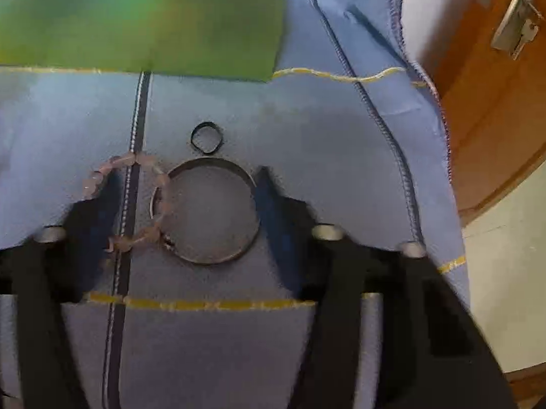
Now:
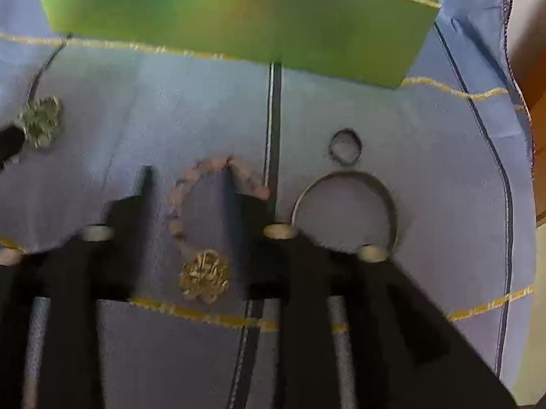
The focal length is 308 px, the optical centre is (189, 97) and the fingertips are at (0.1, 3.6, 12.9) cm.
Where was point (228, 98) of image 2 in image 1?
[103, 105]
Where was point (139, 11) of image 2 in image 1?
[38, 37]
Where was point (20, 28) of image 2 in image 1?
out of view
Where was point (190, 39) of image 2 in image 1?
[83, 58]
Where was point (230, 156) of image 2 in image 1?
[114, 155]
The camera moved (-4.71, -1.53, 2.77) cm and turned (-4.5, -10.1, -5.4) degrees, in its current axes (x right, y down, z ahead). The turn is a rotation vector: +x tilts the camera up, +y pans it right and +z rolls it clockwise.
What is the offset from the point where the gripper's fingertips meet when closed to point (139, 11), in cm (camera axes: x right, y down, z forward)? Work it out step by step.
Match in image 1: (38, 37)
Lens distortion: too large to triangulate
Depth by eye ≈ 19.7 cm
Right of the camera ≈ -3.3 cm
Down from the camera ≈ -5.7 cm
Offset = (right, down, depth) - fingertips = (-3.3, -5.7, 19.7) - (0.1, 3.6, 12.9) = (-3.4, -9.3, 6.8) cm
Between the fingers? no
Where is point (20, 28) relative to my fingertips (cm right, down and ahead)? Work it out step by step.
Match in image 1: out of view, so can't triangulate
Depth by eye ≈ 25.7 cm
Right of the camera ≈ -16.2 cm
Down from the camera ≈ -6.5 cm
Offset = (right, down, depth) - fingertips = (-16.2, -6.5, 25.7) - (0.1, 3.6, 12.9) = (-16.3, -10.1, 12.8) cm
Between the fingers? no
